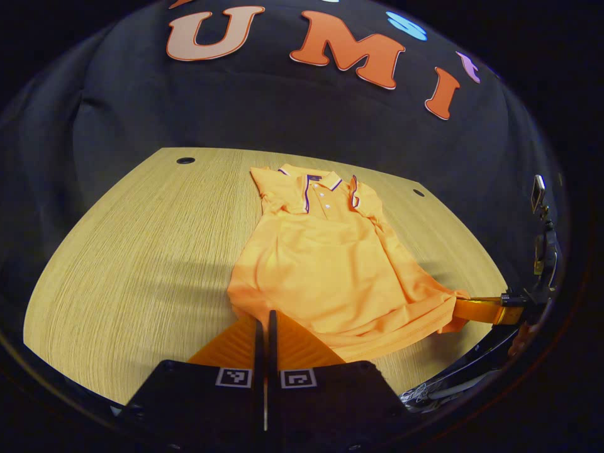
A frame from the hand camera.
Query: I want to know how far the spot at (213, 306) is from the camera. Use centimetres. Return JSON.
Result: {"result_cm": 19.4}
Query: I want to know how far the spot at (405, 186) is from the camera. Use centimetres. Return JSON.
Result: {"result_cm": 69.0}
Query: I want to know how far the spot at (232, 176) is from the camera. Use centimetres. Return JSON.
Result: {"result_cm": 44.3}
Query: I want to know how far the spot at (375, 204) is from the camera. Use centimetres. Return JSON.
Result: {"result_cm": 46.2}
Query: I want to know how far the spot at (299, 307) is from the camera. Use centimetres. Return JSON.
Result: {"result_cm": 22.5}
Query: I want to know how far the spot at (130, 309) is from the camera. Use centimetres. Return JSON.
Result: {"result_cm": 14.8}
